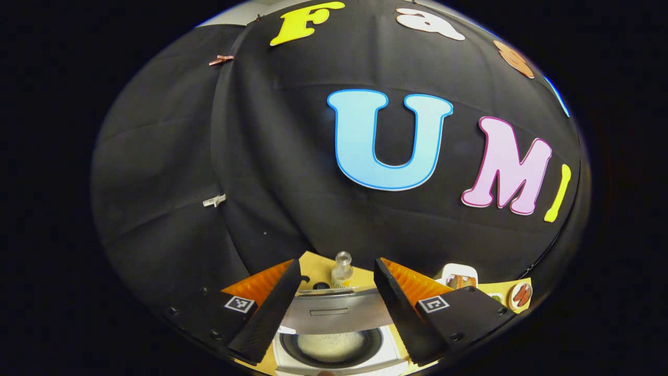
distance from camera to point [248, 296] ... 8 centimetres
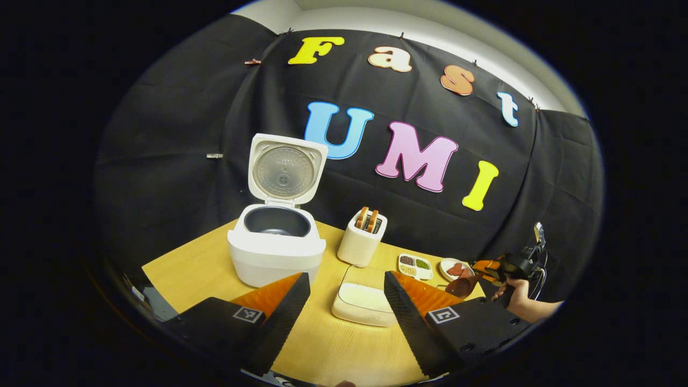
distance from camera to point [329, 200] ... 84 centimetres
